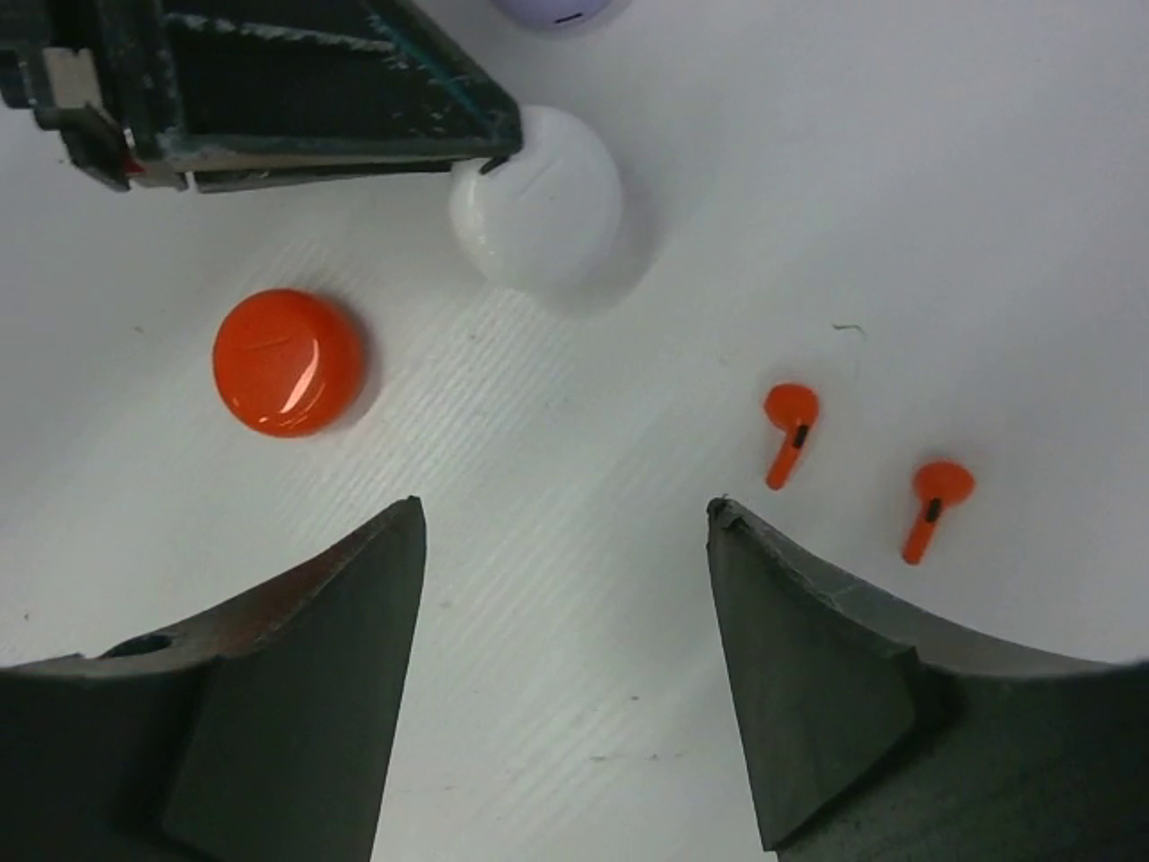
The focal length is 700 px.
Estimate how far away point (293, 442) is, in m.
0.243
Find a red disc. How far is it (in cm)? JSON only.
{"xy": [289, 360], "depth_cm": 22.3}
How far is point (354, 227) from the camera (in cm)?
23.7
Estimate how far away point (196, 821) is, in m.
0.064
